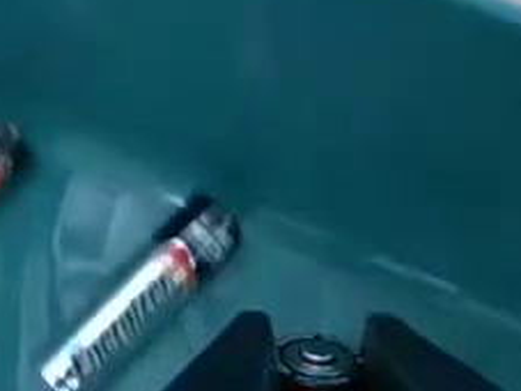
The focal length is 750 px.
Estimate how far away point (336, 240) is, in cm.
16.0
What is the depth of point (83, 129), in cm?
15.9
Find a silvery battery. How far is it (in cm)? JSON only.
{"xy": [193, 247], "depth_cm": 15.2}
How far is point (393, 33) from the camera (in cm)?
10.6
